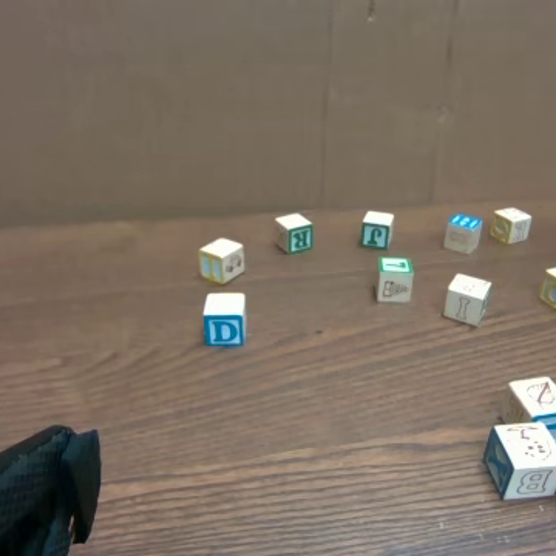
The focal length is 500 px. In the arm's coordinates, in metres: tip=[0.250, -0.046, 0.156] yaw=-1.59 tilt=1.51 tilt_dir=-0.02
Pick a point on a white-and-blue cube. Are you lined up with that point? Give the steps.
White-and-blue cube: pixel (226, 303)
Where the gripper would land if lowered straight down: below the image
Gap right in the image ≈ -0.072 m
Gap up in the image ≈ 0.261 m
Image right, in the arm's axes = (cos(yaw), sin(yaw)) = (cos(-1.59), sin(-1.59)) = (-0.019, -1.000)
Image up, in the arm's axes = (-sin(yaw), cos(yaw)) = (1.000, -0.019)
Move = gap right * image right + gap up * image up = -0.072 * (-0.019, -1.000) + 0.261 * (1.000, -0.019) = (0.262, 0.067) m
Target = tip + move = (0.250, -0.046) + (0.262, 0.067) = (0.512, 0.021) m
Distance to move = sqrt(0.262^2 + 0.067^2) = 0.270 m
Lined up (within 0.02 m)? 0.270 >= 0.02, so no
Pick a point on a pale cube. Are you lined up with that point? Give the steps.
Pale cube: pixel (470, 291)
Where the gripper would land if lowered straight down: below the image
Gap right in the image ≈ 0.124 m
Gap up in the image ≈ 0.291 m
Image right, in the arm's axes = (cos(yaw), sin(yaw)) = (cos(-1.59), sin(-1.59)) = (-0.019, -1.000)
Image up, in the arm's axes = (-sin(yaw), cos(yaw)) = (1.000, -0.019)
Move = gap right * image right + gap up * image up = 0.124 * (-0.019, -1.000) + 0.291 * (1.000, -0.019) = (0.289, -0.130) m
Target = tip + move = (0.250, -0.046) + (0.289, -0.130) = (0.539, -0.176) m
Distance to move = sqrt(0.289^2 + (-0.130)^2) = 0.317 m
Lined up (within 0.02 m)? 0.317 >= 0.02, so no
